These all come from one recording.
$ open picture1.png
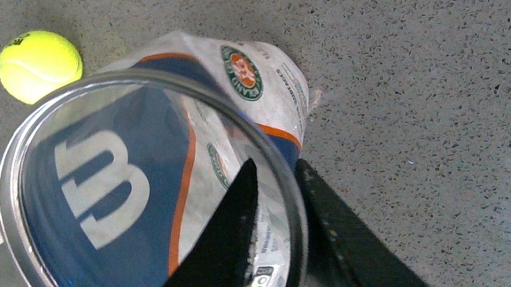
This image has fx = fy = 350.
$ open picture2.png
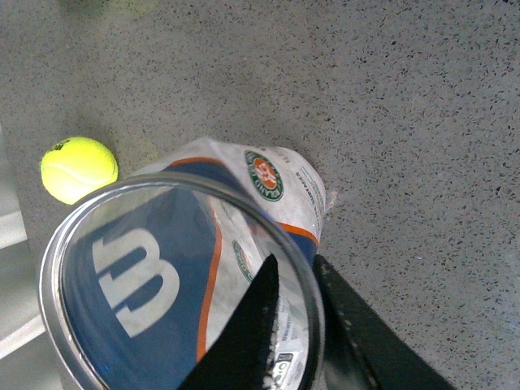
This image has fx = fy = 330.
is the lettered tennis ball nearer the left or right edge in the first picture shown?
left

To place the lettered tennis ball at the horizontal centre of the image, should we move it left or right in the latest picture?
right

